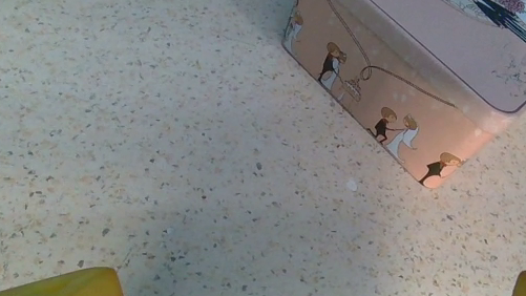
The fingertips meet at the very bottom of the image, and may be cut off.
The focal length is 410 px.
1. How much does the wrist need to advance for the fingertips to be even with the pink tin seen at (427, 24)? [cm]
roughly 20.1 centimeters
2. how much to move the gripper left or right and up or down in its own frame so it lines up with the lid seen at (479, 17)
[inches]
right by 4.5 inches, up by 0.8 inches
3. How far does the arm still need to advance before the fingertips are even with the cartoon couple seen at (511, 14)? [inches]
roughly 10.0 inches
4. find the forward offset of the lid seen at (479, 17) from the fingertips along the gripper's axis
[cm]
roughly 23.2 centimeters
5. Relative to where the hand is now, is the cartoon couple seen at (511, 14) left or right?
right
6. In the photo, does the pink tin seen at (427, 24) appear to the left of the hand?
no
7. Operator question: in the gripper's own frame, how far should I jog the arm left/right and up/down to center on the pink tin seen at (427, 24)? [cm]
right by 7.1 centimeters, up by 2.1 centimeters
